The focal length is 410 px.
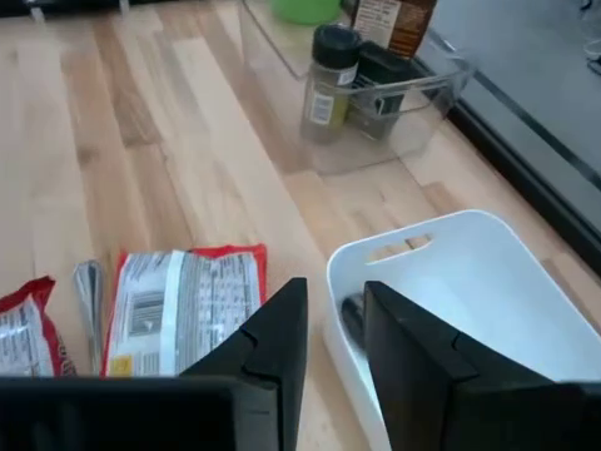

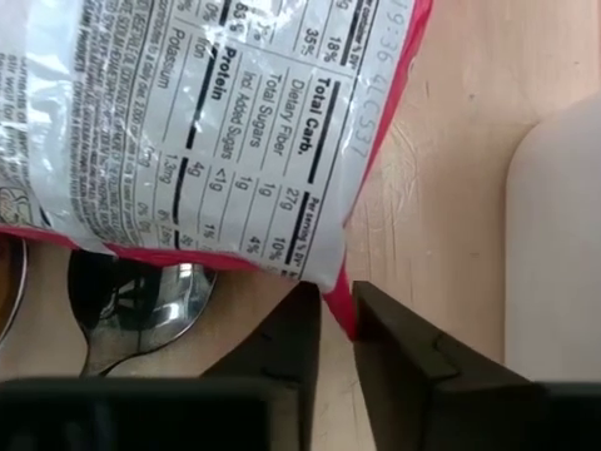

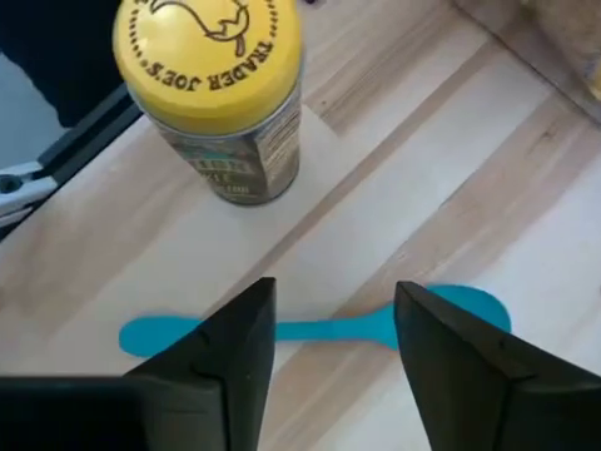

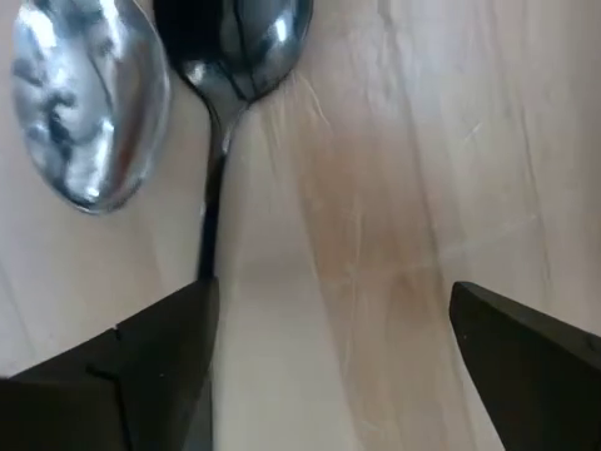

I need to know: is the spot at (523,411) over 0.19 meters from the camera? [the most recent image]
no
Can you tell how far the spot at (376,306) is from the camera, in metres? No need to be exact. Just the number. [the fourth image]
0.12
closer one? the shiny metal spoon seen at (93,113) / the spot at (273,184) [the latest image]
shiny metal spoon seen at (93,113)
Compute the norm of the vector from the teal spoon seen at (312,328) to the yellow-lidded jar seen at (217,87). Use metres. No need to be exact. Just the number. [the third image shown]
0.13
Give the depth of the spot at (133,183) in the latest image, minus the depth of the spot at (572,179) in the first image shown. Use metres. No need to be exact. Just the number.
-1.73
